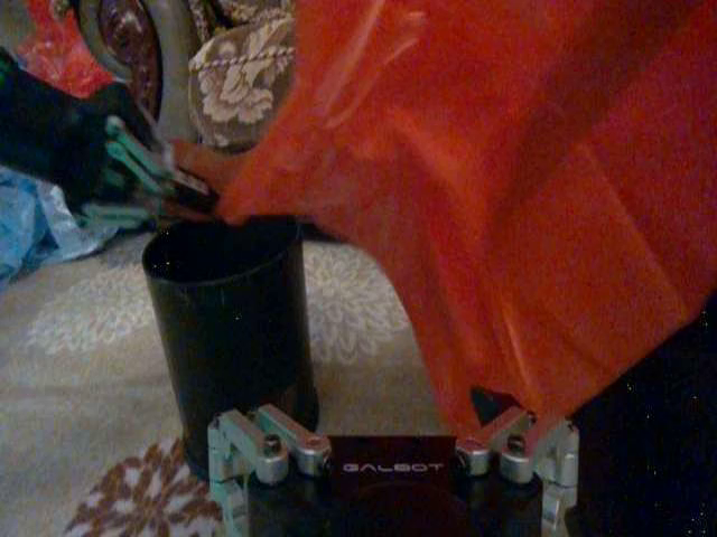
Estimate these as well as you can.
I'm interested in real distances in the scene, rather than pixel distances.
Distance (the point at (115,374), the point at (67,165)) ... 0.601 m
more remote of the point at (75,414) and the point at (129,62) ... The point at (129,62)
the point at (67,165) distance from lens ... 0.249 m
